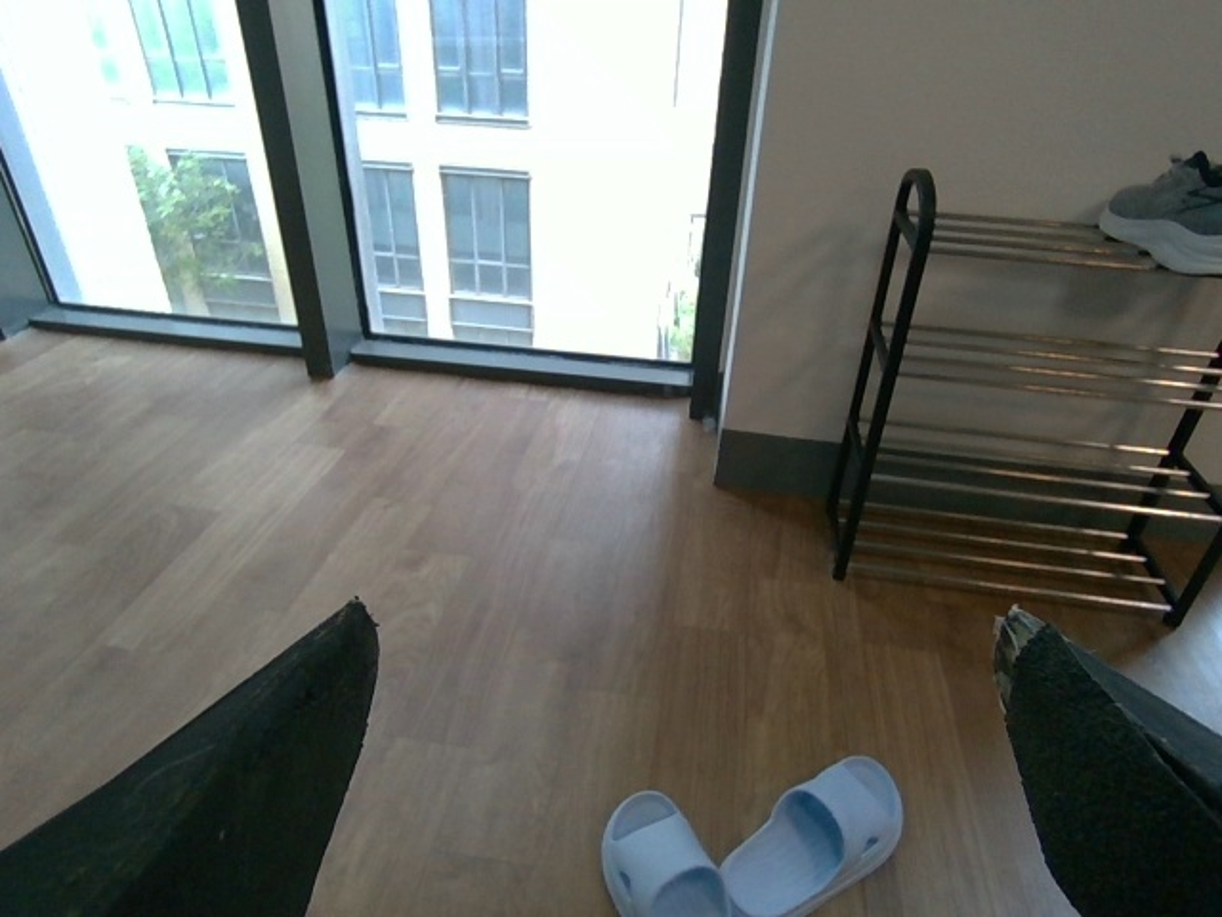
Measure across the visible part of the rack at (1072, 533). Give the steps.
Real size ≈ 47.3 cm
Edge pixels: (857, 371), (1199, 419)
Apparent size = √((1199 - 857)² + (419 - 371)²) = 345 px
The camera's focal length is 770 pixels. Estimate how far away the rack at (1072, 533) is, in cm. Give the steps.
Distance from the camera = focal length · real size / apparent size = 770 · 47.3 / 345 = 105.6 cm
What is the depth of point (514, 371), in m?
1.496
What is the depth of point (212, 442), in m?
1.281
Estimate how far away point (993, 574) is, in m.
1.004
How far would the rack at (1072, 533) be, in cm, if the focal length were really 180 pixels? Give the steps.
Distance from the camera = focal length · real size / apparent size = 180 · 47.3 / 345 = 24.7 cm
